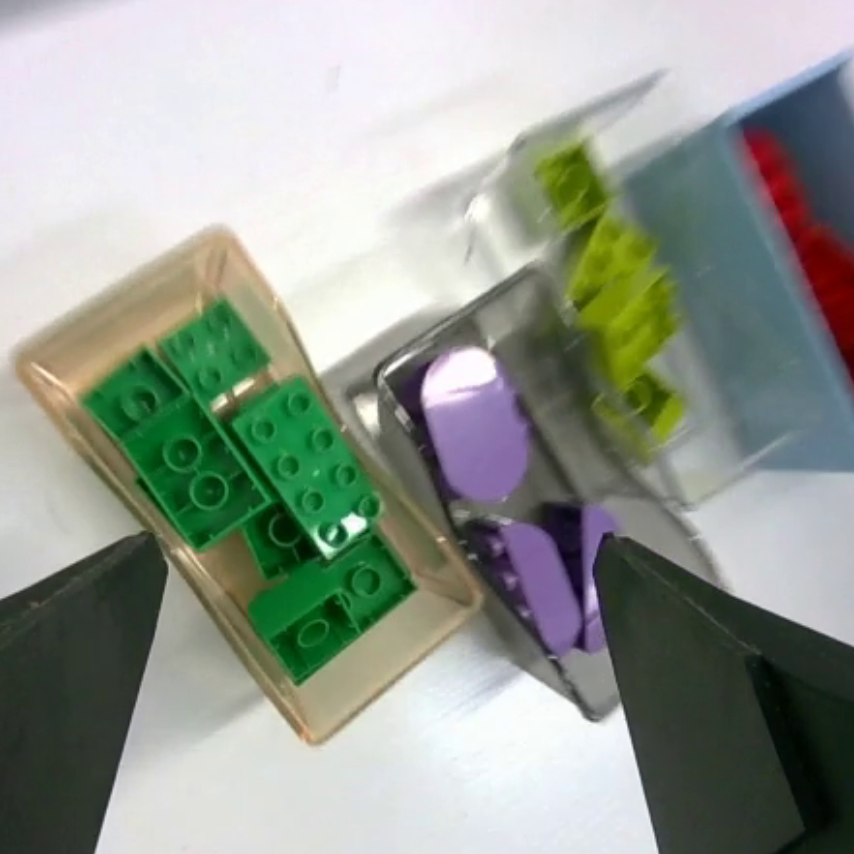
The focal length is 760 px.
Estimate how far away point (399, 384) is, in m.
0.30
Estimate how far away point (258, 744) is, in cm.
31.2
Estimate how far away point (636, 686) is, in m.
0.12
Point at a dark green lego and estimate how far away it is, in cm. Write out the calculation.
Position in the image: (215, 349)
Edge pixels: (181, 374), (246, 329)
Size in the image = sqrt((246 - 181)^2 + (374 - 329)^2) = 79 px
Real size: about 3.0 cm
Distance = focal length * real size / size in the image = 760 * 3.0 / 79 = 28.9 cm
